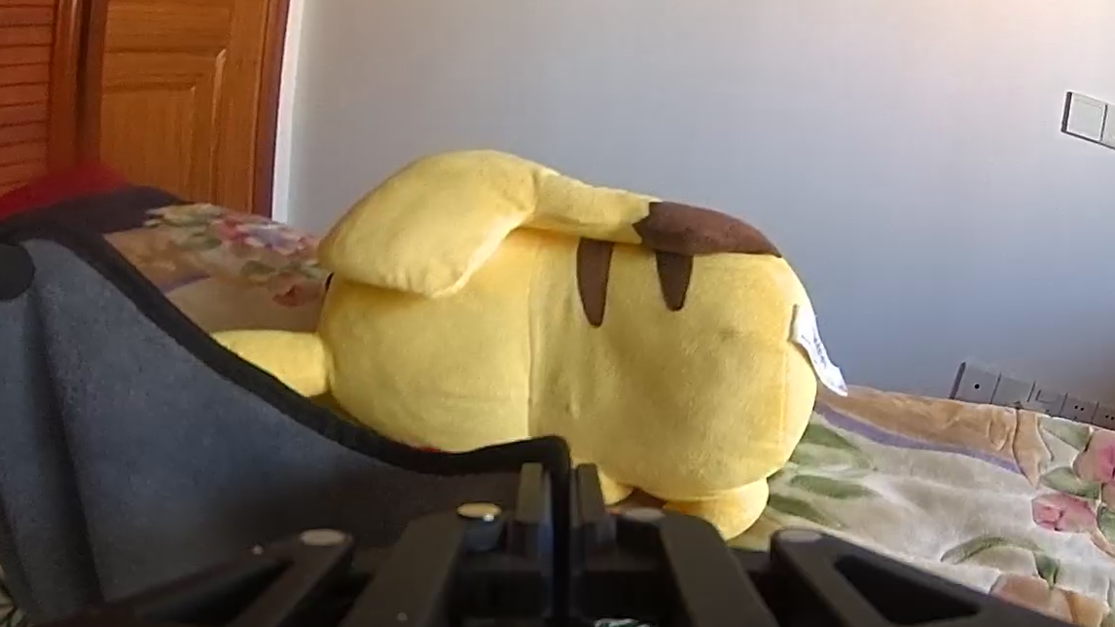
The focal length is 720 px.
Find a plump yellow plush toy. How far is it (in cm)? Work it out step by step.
Location: (499, 299)
Edges: (318, 256), (814, 402)
Size in the image = sqrt((814 - 318)^2 + (402 - 256)^2) = 517 px
Real size: about 36.5 cm
Depth = focal length * real size / size in the image = 720 * 36.5 / 517 = 50.8 cm
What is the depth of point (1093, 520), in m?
0.526
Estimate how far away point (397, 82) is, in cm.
170.4
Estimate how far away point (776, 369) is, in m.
0.458
